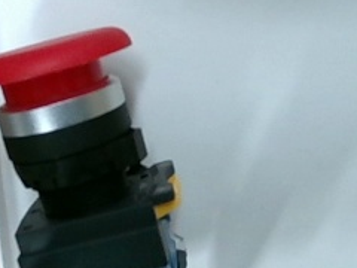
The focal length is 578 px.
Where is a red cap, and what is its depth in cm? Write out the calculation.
Pixel: (48, 63)
Opposite edges: (40, 42), (57, 101)
Span in pixels = sqrt((57 - 40)**2 + (101 - 42)**2) = 61 px
Physical span ~ 1.3 cm
Depth = focal length * physical span / span in pixels = 578 * 1.3 / 61 = 12.3 cm
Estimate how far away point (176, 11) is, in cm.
20.2
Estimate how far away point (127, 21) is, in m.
0.200
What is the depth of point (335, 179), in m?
0.226
